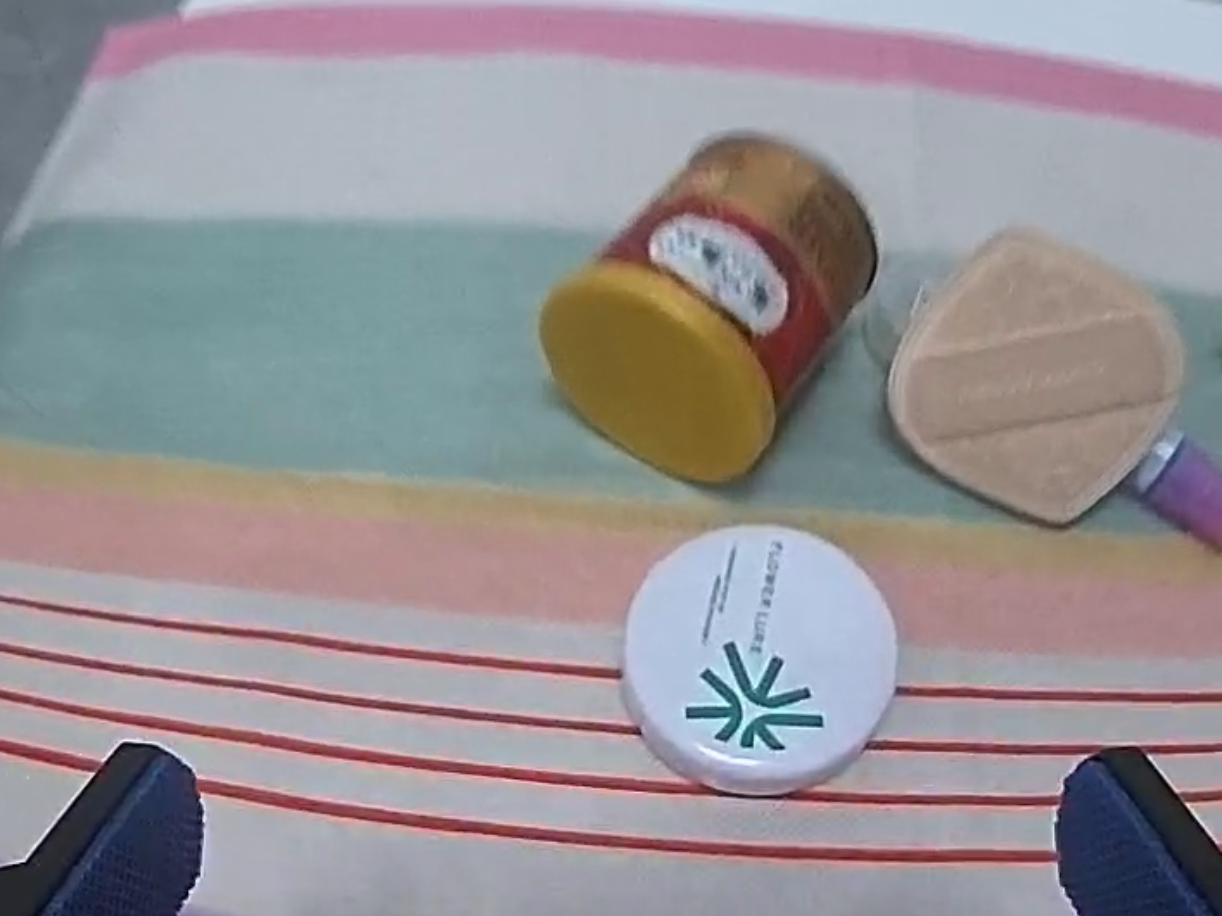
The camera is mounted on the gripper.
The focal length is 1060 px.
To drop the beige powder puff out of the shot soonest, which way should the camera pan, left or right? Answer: left
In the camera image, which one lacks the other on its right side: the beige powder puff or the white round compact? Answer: the beige powder puff
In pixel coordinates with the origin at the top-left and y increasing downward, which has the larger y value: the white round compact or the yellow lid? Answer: the white round compact
